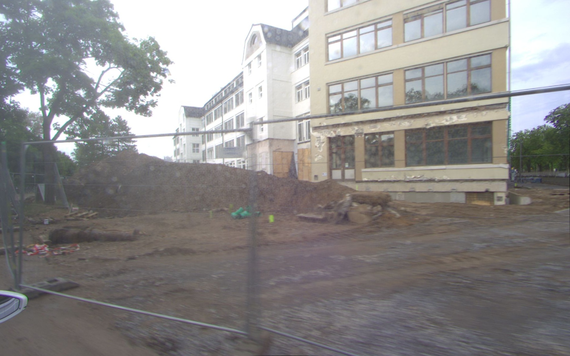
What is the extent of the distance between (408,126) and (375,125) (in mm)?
2291

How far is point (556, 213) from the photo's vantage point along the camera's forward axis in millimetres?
12089

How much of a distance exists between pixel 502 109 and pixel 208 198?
1802 centimetres

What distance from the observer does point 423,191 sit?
66.0ft

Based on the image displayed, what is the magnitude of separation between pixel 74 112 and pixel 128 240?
12.2m

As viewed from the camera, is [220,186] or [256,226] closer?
[256,226]

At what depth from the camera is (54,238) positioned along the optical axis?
710 centimetres

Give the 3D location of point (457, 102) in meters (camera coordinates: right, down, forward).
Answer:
(1.07, -0.49, 1.81)

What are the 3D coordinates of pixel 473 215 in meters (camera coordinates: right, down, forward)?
(7.13, 1.18, 11.04)

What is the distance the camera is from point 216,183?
14693 mm

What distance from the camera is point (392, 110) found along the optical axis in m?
2.00

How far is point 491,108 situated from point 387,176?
732 centimetres

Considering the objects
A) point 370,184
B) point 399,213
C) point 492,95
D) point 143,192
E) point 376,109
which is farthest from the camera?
point 370,184

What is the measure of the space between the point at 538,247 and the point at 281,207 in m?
8.81

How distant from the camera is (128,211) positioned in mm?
12915

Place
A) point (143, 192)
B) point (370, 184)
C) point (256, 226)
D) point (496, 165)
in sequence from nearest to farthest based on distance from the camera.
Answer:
point (256, 226)
point (143, 192)
point (496, 165)
point (370, 184)

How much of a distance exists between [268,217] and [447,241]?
240 inches

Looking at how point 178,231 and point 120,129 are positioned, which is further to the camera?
point 120,129

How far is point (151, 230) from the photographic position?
8802mm

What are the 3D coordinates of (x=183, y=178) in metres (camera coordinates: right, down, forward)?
(-5.10, -0.24, 14.63)

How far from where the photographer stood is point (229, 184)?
14993 millimetres

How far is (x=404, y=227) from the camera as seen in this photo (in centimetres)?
884
